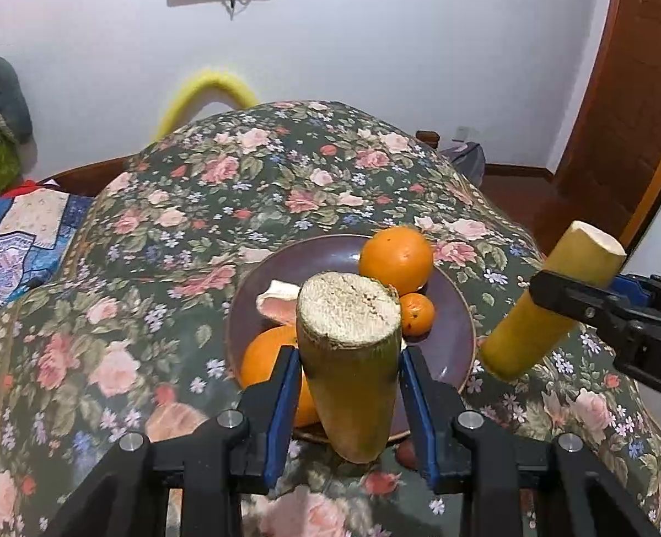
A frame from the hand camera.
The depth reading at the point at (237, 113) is 579 mm.
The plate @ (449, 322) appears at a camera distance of 263 mm.
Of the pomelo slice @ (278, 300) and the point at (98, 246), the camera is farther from the point at (98, 246).
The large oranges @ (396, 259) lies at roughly 260 mm from the camera.
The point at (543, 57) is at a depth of 1357 mm.
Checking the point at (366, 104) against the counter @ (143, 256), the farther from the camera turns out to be the point at (366, 104).
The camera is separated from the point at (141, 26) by 896 mm.
